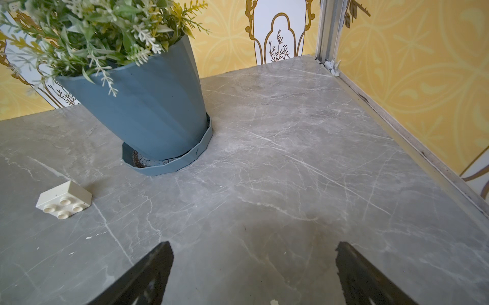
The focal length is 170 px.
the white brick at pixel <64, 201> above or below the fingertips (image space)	Above.
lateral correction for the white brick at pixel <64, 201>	Left.
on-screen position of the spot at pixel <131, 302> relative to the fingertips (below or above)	Below.
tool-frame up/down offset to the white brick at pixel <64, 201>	Down 0.050 m.
